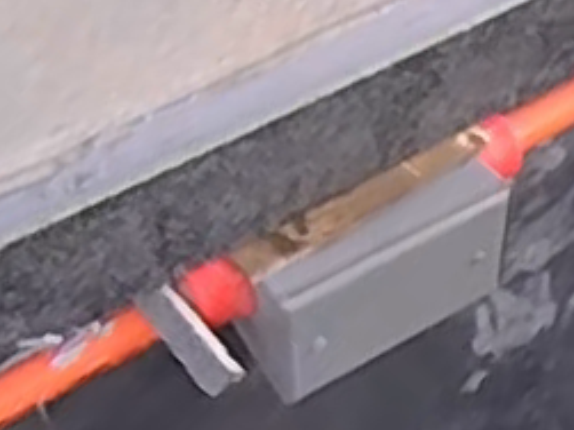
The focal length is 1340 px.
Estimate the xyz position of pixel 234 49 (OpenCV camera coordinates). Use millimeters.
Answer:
(-22, -70, 566)

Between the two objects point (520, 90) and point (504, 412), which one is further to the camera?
point (504, 412)

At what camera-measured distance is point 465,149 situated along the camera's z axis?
58.7 centimetres

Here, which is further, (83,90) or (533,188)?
(533,188)

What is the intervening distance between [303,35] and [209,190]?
0.299 ft

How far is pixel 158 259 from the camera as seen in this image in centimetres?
53.2

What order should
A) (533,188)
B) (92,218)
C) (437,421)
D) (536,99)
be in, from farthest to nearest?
(437,421)
(533,188)
(536,99)
(92,218)

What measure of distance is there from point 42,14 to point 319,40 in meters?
0.120

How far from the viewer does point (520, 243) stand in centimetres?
74.3

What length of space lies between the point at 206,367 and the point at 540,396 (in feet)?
1.403

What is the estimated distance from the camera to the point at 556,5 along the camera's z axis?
1.852 feet

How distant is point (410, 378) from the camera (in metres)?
0.783

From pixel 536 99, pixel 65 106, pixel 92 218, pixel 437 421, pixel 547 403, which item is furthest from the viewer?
pixel 547 403

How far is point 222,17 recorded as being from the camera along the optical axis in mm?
579

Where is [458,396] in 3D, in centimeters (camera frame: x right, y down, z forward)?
(10.5, 11.2, 82.2)

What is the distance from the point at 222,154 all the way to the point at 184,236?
4.0 cm

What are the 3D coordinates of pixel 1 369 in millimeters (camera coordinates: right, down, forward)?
(-107, 58, 526)

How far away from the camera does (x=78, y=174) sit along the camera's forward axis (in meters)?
0.520

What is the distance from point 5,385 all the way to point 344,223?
14.7 cm

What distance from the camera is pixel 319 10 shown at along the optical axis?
1.901 ft

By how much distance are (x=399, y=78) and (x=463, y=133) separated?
0.215 feet

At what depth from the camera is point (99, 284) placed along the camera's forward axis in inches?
20.50

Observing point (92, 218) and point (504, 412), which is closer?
point (92, 218)
